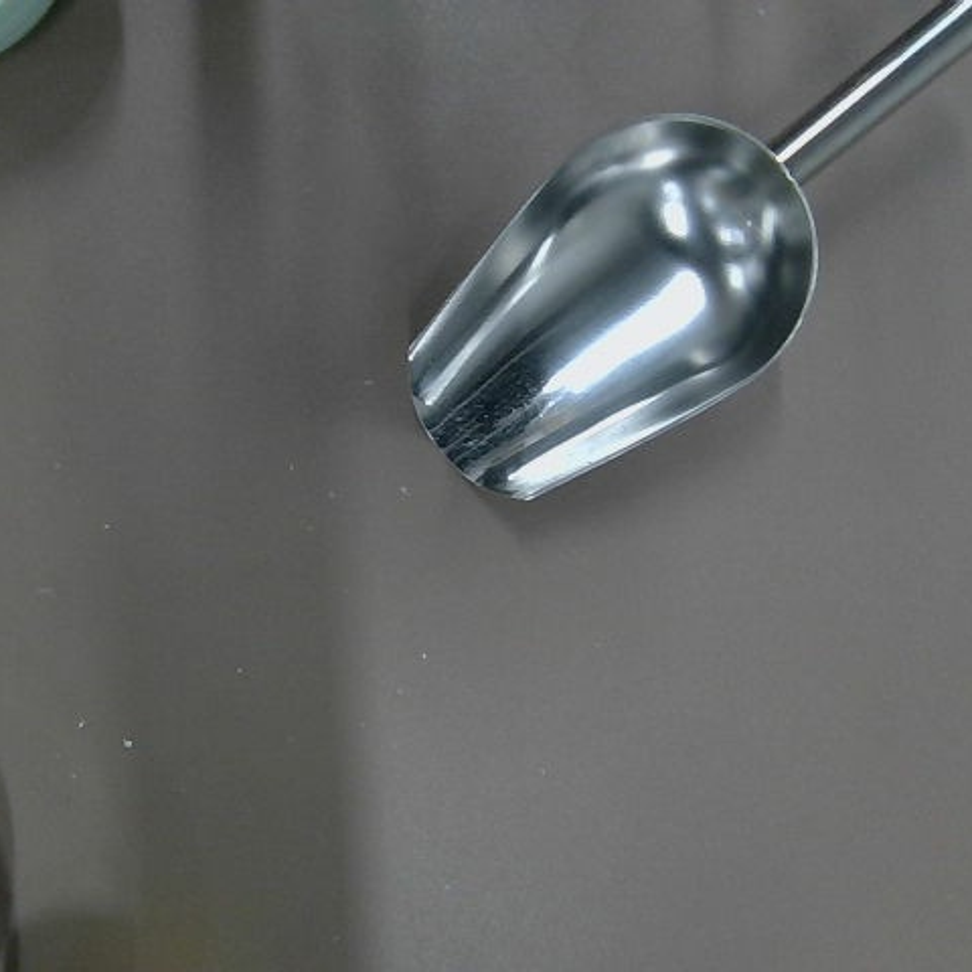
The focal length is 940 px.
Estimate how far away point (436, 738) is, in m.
0.35
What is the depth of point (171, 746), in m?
0.36
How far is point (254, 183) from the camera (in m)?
0.36
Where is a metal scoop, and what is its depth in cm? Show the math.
Pixel: (628, 304)
Opposite edges: (644, 121), (803, 312)
Apparent size = √((803 - 644)² + (312 - 121)²) = 249 px
Real size ≈ 8.3 cm
Depth = focal length · real size / apparent size = 940 · 8.3 / 249 = 31.3 cm
